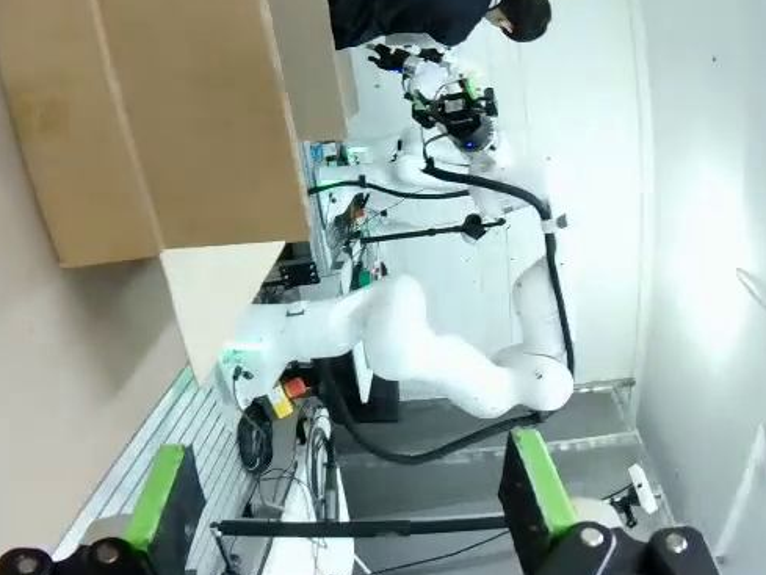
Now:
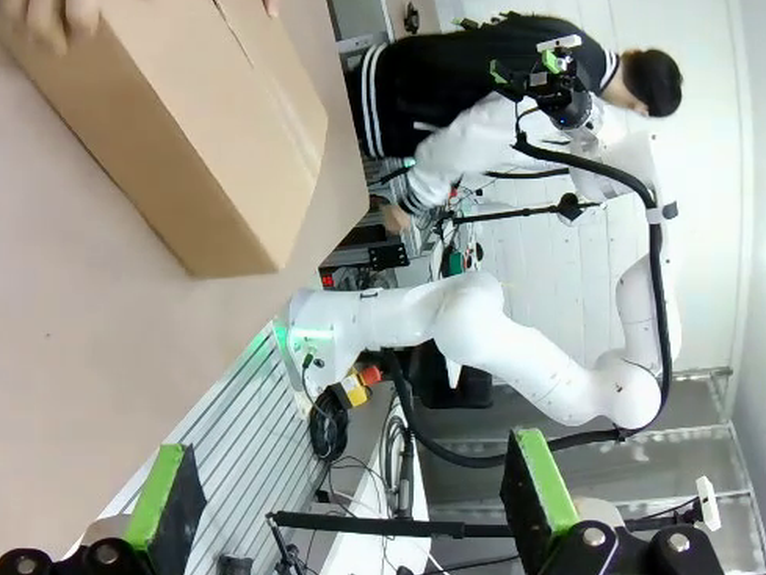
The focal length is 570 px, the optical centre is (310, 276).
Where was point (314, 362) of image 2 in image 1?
[242, 374]
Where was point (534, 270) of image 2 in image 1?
[437, 288]
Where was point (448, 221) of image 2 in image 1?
[356, 241]
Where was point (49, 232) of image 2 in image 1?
[23, 229]
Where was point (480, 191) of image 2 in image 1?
[384, 212]
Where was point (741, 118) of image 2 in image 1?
[643, 140]
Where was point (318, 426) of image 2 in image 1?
[246, 439]
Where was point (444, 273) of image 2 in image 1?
[355, 288]
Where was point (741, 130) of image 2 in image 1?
[643, 152]
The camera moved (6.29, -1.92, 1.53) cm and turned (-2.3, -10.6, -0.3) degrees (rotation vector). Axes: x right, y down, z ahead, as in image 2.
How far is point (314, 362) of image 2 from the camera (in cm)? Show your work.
Same point in image 1: (242, 374)
Lens distortion: small
Corrected for the turn = (242, 374) rotated by (2.3, 10.6, 0.3) degrees = (347, 350)
Parallax in x = 347 - 314 = 33 px
Pixels from centre = 347 - 310 = 37 px
Depth = (focal length · move right - pixels from centre · move ahead) / parallax = (570 · 6.29 - 37 · 1.53) / 33 = (3585.3 - 56.61) / 33 = 3528.69 / 33 = 106.9 cm
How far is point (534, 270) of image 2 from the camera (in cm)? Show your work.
Same point in image 1: (437, 288)
Lens distortion: too large to triangulate
Depth by eye ≈ 336.2 cm
